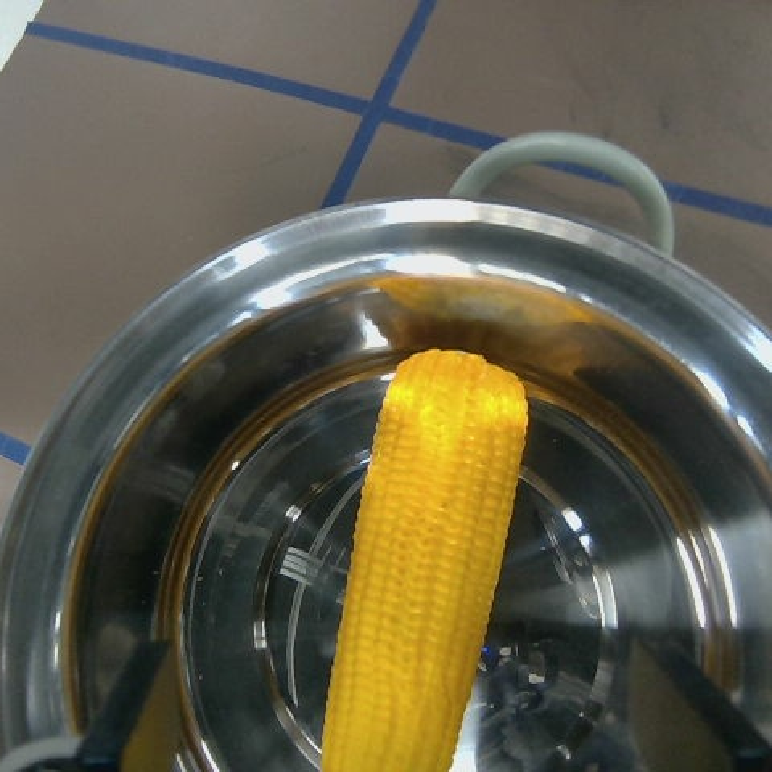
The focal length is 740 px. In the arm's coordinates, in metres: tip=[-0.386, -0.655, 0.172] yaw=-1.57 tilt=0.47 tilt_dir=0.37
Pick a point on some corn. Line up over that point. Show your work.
Corn: pixel (436, 507)
Where the gripper would land: (423, 650)
Gap right in the picture ~ 0.007 m
Gap up in the picture ~ 0.043 m
Picture right, in the arm's axes = (cos(yaw), sin(yaw)) = (cos(-1.57), sin(-1.57)) = (0.001, -1.000)
Picture up, in the arm's axes = (-sin(yaw), cos(yaw)) = (1.000, 0.001)
Move = gap right * picture right + gap up * picture up = 0.007 * (0.001, -1.000) + 0.043 * (1.000, 0.001) = (0.043, -0.007) m
Target = tip + move = (-0.386, -0.655) + (0.043, -0.007) = (-0.343, -0.662) m
Distance to move = sqrt(0.043**2 + (-0.007)**2) = 0.044 m
Lined up before moving (within 0.02 m)? 0.044 >= 0.02, so no
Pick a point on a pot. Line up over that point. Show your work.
Pot: pixel (182, 513)
Where the gripper would land: (423, 650)
Gap right in the picture ~ -0.086 m
Gap up in the picture ~ 0.048 m
Picture right, in the arm's axes = (cos(yaw), sin(yaw)) = (cos(-1.57), sin(-1.57)) = (0.001, -1.000)
Picture up, in the arm's axes = (-sin(yaw), cos(yaw)) = (1.000, 0.001)
Move = gap right * picture right + gap up * picture up = -0.086 * (0.001, -1.000) + 0.048 * (1.000, 0.001) = (0.048, 0.086) m
Target = tip + move = (-0.386, -0.655) + (0.048, 0.086) = (-0.338, -0.569) m
Distance to move = sqrt(0.048**2 + 0.086**2) = 0.098 m
Lined up before moving (within 0.02 m)? 0.098 >= 0.02, so no
